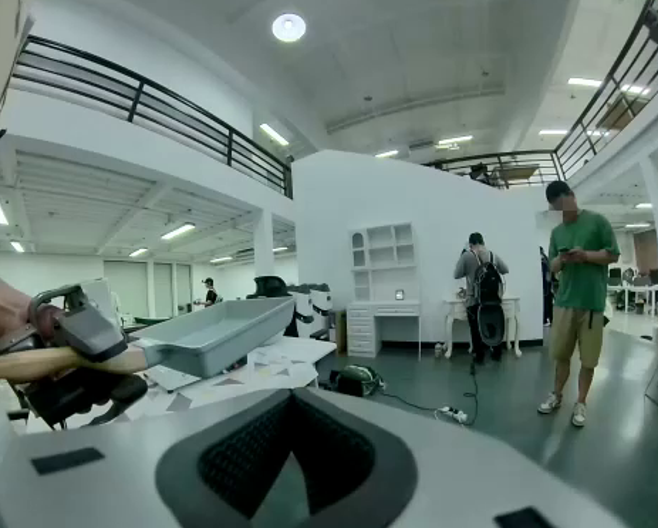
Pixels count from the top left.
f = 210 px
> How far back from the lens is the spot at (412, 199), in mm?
3186 millimetres
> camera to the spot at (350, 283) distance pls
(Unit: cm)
342 centimetres
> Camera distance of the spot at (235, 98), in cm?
316 centimetres
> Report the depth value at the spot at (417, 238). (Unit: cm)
312 centimetres
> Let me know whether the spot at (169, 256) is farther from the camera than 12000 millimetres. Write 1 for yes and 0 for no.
0
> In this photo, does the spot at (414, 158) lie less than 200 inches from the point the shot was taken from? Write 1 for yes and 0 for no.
0
